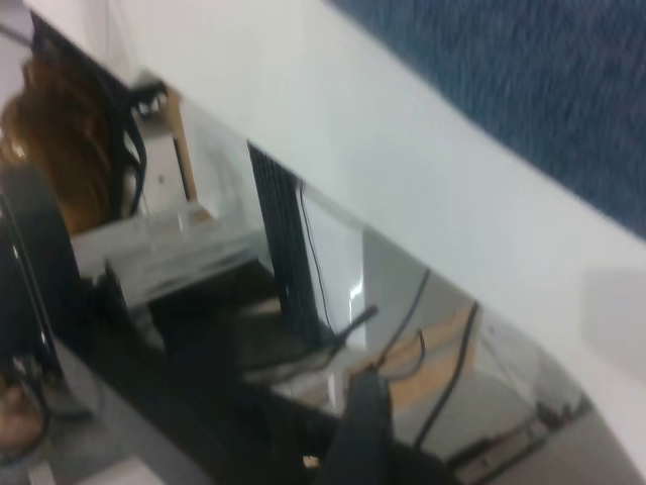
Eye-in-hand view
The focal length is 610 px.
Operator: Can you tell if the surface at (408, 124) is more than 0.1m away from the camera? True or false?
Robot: True.
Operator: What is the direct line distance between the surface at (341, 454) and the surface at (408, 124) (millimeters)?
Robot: Looks like 108mm.
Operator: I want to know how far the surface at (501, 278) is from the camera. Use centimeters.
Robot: Close to 16.4cm.
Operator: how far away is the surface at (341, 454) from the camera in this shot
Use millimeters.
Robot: I'd say 92mm.
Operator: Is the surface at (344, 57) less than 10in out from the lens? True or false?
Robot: True.
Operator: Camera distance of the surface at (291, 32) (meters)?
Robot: It's about 0.210m away.
